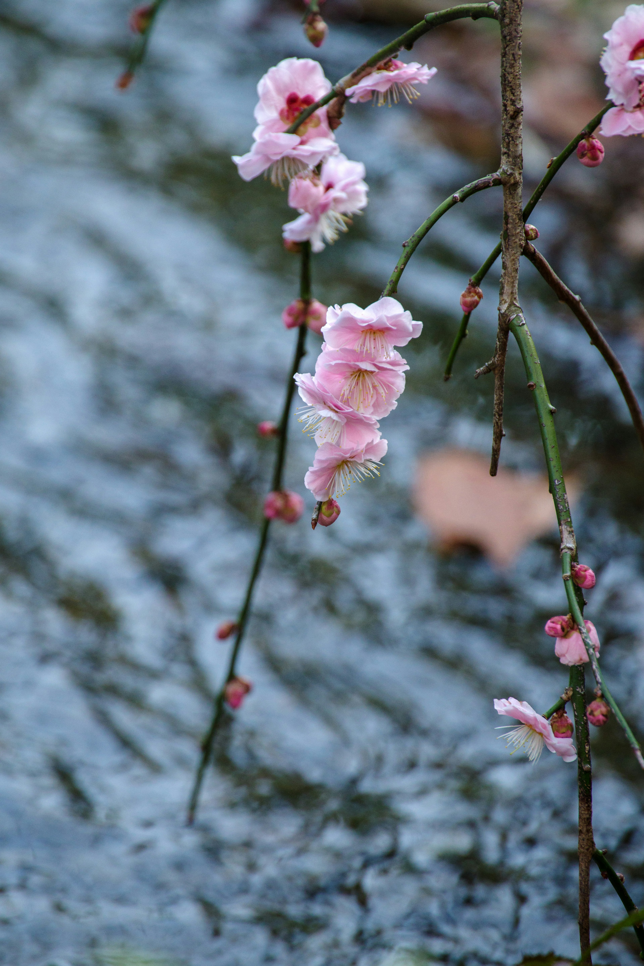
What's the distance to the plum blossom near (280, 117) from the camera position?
That's 0.293 m.
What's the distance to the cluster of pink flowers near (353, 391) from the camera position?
That's 0.262 m.
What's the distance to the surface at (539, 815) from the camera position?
That's 0.402 m.
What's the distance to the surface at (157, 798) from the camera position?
That's 0.400 m.
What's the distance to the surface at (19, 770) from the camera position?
That's 0.396 m.
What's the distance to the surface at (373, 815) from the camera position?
That's 0.400 m.
